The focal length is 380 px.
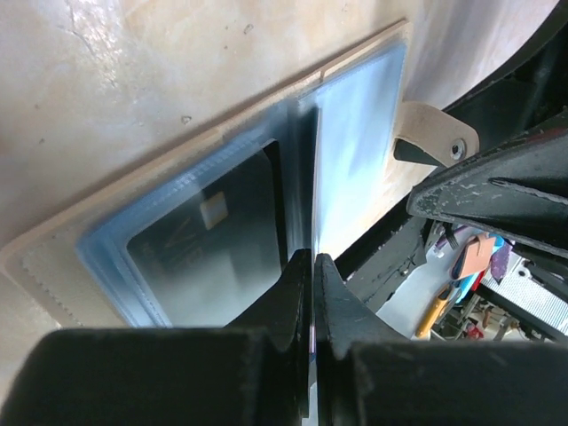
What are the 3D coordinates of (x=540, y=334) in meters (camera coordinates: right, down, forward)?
(3.033, 1.432, 4.282)

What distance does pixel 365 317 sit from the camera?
83mm

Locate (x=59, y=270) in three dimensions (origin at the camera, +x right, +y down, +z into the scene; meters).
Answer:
(-0.055, 0.014, 0.097)

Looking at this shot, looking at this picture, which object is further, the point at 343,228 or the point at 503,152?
the point at 343,228

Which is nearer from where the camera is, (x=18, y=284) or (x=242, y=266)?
(x=18, y=284)

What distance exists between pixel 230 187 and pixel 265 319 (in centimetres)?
5.5

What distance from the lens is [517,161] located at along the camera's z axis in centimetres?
14.8

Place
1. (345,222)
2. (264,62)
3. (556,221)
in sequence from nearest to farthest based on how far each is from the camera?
1. (264,62)
2. (556,221)
3. (345,222)

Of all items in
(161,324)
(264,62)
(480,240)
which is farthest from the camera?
(480,240)

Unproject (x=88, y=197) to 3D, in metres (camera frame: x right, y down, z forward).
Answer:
(-0.046, -0.004, 0.094)

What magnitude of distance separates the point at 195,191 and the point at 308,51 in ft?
0.187

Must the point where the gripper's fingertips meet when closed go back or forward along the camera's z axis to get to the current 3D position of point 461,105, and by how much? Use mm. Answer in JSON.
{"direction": "forward", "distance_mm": 40}

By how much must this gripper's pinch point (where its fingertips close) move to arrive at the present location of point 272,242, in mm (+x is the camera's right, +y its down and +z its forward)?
(-16, -7, 15)

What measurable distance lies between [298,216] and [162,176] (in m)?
0.074

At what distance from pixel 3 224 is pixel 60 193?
12mm

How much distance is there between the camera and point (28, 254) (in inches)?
3.54

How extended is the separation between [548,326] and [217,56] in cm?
524.2

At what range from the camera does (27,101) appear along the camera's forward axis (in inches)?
2.93

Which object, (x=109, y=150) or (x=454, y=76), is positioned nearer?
(x=109, y=150)

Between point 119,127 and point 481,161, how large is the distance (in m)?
0.135

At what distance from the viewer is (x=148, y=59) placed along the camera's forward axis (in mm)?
87

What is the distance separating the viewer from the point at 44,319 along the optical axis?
0.336ft

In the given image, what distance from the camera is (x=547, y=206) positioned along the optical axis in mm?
158

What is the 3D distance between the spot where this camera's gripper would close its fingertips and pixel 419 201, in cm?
5.7

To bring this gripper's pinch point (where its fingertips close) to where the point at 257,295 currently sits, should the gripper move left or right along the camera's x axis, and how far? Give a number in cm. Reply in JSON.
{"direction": "left", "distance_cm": 2.3}

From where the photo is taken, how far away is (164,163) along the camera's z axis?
0.338ft

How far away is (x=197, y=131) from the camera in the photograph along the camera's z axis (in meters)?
0.107
